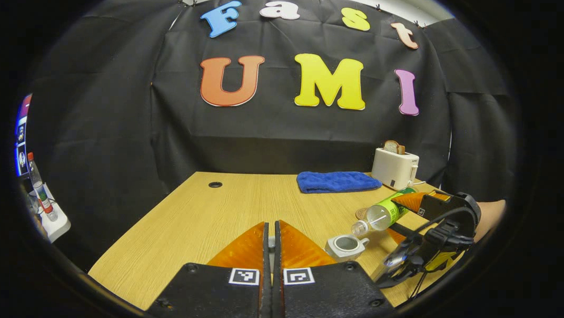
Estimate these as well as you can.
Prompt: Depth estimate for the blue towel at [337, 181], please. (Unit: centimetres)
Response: I'd estimate 60.8cm.

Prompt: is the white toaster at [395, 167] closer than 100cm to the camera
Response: yes

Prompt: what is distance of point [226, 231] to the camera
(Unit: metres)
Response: Depth: 0.324m.

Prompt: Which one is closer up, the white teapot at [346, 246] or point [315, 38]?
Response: It looks like the white teapot at [346, 246] is nearer.

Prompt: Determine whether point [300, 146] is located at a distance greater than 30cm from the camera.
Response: yes

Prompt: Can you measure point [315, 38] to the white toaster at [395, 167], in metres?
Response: Roughly 0.744m in a straight line.

